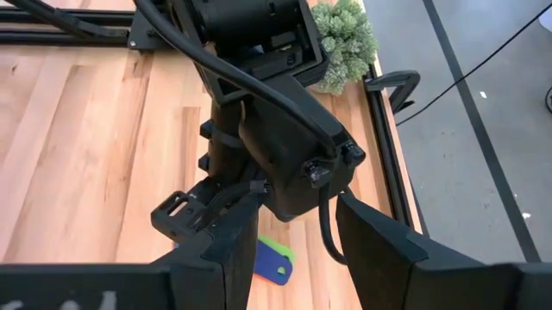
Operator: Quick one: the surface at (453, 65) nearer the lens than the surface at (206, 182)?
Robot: No
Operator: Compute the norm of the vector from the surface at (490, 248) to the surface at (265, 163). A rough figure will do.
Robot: Estimated: 1497 millimeters.
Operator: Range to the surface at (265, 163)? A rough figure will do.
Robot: Around 168 millimeters.
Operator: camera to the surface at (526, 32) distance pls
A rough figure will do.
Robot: About 1929 millimeters.
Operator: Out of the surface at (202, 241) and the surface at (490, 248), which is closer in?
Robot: That would be the surface at (202, 241).
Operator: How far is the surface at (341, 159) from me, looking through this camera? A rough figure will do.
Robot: Its depth is about 157 millimeters.
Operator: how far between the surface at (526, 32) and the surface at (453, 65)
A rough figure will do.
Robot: roughly 733 millimeters
